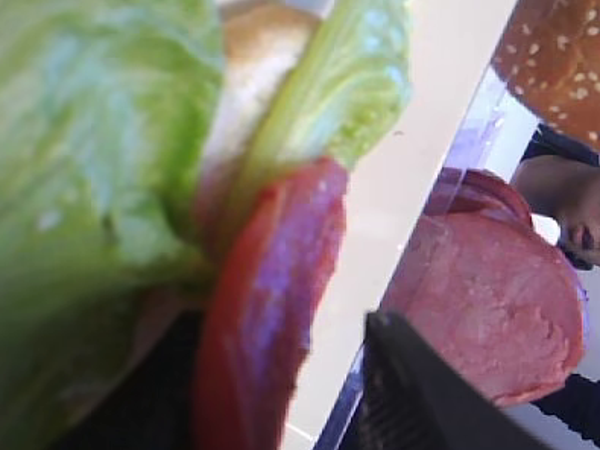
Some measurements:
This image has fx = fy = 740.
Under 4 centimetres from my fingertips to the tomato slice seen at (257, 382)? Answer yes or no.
yes
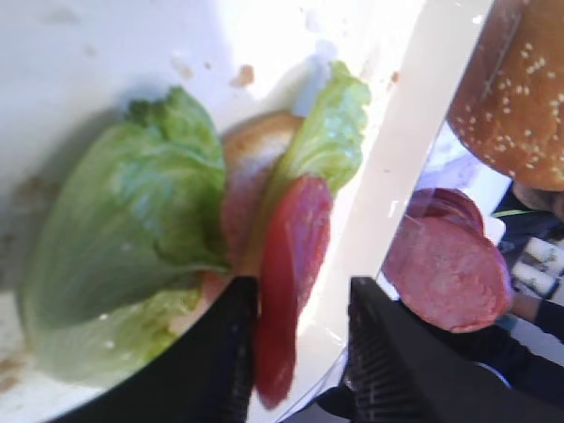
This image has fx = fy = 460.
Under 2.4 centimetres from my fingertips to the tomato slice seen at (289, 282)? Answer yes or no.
yes
